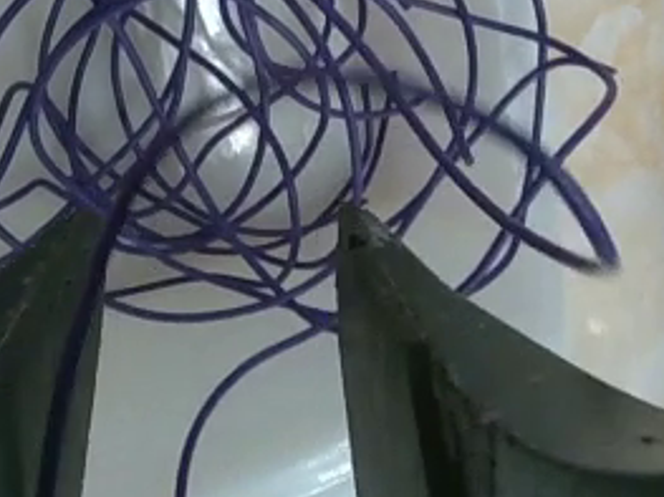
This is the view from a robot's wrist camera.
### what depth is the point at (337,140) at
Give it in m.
about 0.246 meters

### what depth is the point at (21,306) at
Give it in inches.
about 4.0 inches

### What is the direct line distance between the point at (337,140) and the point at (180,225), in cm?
about 4.5 centimeters

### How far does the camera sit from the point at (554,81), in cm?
about 27.7 centimeters

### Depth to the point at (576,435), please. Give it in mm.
about 71 millimeters

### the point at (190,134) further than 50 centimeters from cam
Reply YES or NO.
NO

